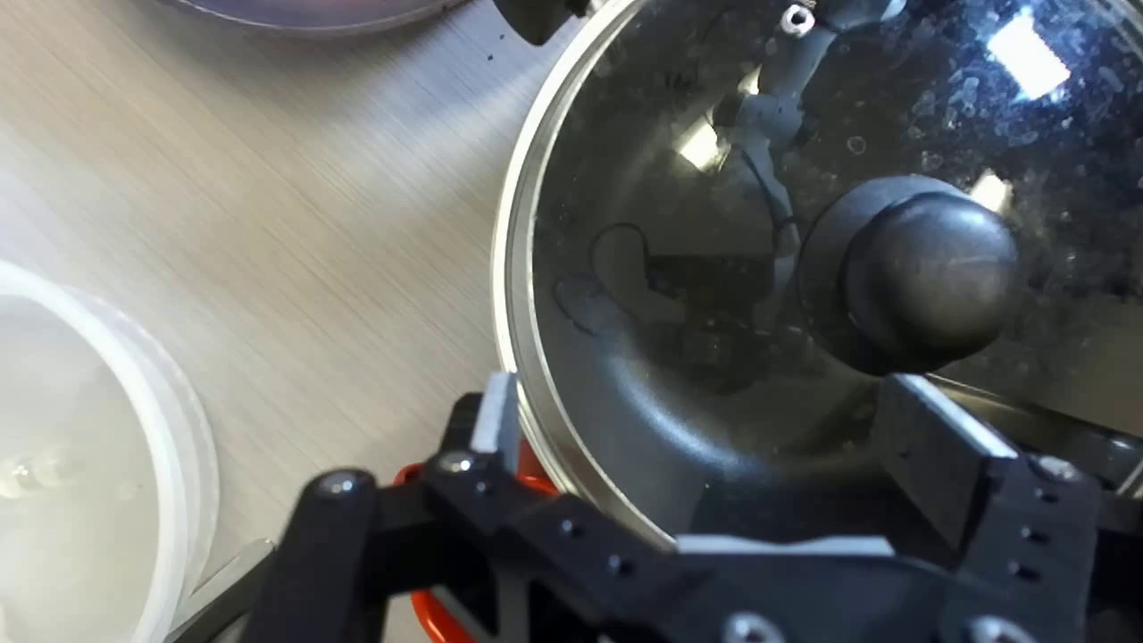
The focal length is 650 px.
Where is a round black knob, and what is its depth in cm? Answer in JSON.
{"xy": [930, 255], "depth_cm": 16.9}
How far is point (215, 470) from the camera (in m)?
0.354
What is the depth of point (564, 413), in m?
0.233
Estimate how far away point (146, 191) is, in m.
0.354
